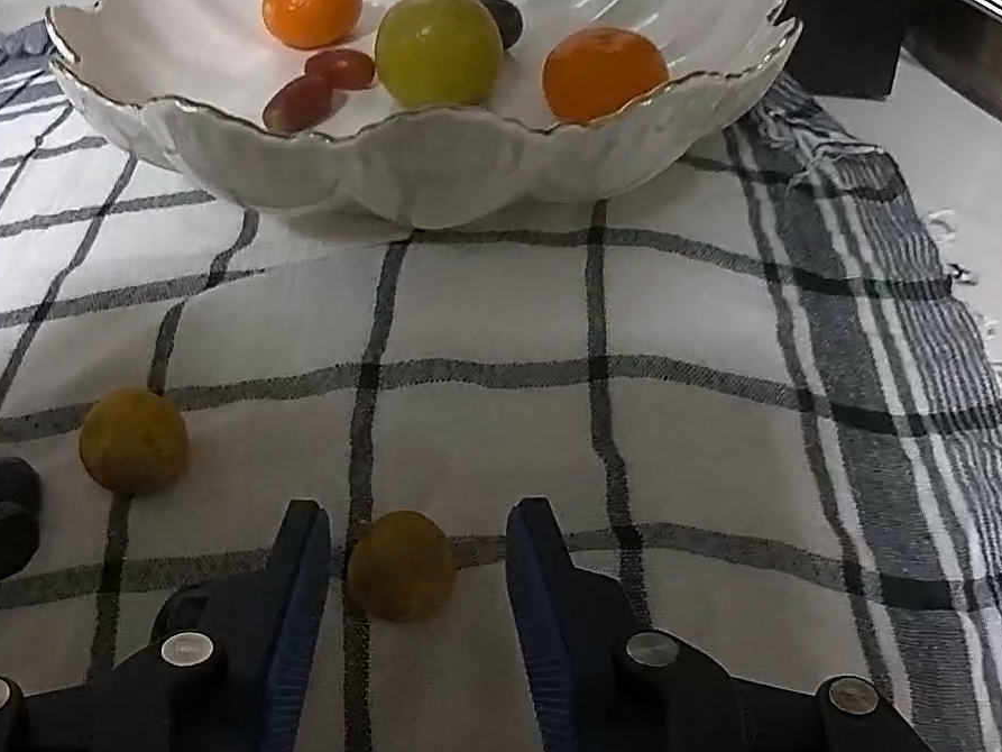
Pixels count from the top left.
Q1. Want the yellow fruit at column 134, row 441 farther from the image centre? Push it from which side, left or right?
A1. right

Q2. If the small yellow-brown fruit at column 403, row 567 drifted to the left in the image and the yellow fruit at column 134, row 441 didn't move, would the two get closer horizontally?
A2. yes

Q3. Rotating the picture 90 degrees counterclockwise, which would sit farther right, the small yellow-brown fruit at column 403, row 567 or the yellow fruit at column 134, row 441?
A3. the small yellow-brown fruit

